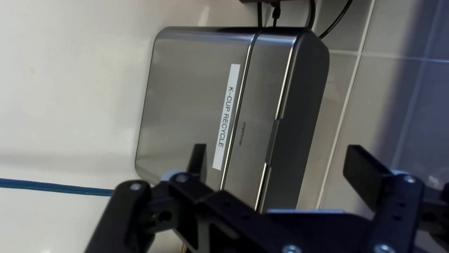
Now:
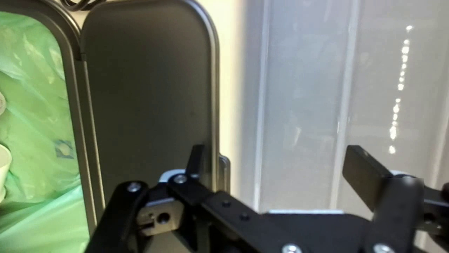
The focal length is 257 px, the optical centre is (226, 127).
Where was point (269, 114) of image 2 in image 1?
[407, 151]
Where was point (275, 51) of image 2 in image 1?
[423, 104]
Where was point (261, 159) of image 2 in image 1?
hidden
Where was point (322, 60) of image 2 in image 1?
out of view
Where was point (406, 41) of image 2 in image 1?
out of view
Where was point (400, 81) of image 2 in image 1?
out of view
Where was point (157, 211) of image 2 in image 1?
on the gripper
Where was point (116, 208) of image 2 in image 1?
on the gripper
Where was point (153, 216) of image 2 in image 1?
on the gripper
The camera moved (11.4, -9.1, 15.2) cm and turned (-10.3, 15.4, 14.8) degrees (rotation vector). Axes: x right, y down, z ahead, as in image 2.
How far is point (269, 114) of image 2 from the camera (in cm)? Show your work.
In image 1: (407, 151)
Lens distortion: small
With the camera's turn undone = (407, 151) rotated by (10.3, -15.4, -14.8) degrees = (315, 72)
Shift in x = 315 − 269 = 46 px
Pixels from centre = 315 − 226 = 89 px
Depth = (focal length × move right − pixels from centre × move ahead) / shift = (257 × 11.4 − 89 × 15.2) / 46 = (2929.8 − 1352.8) / 46 = 1577 / 46 = 34.3 cm
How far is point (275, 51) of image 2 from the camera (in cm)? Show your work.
In image 1: (423, 104)
Lens distortion: small
With the camera's turn undone = (423, 104) rotated by (10.3, -15.4, -14.8) degrees = (321, 26)
Shift in x = 321 − 275 = 46 px
Pixels from centre = 321 − 226 = 95 px
Depth = (focal length × move right − pixels from centre × move ahead) / shift = (257 × 11.4 − 95 × 15.2) / 46 = (2929.8 − 1444) / 46 = 1485.8 / 46 = 32.3 cm
